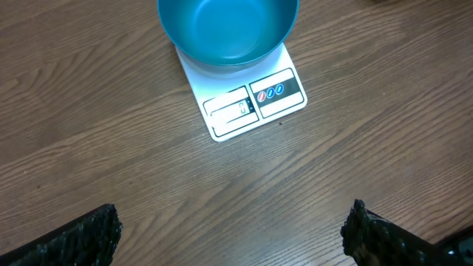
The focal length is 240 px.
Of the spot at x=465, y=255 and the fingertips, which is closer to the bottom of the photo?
The spot at x=465, y=255.
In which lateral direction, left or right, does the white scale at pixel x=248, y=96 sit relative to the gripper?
Right.
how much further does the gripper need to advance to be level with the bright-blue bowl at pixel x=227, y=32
12 in.
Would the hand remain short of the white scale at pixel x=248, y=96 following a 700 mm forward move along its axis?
No.
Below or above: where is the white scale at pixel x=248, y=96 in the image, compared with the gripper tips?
Above.
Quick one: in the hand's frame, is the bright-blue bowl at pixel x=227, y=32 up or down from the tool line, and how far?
Up by 2 in.
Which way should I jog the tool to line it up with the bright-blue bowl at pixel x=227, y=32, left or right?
Left.
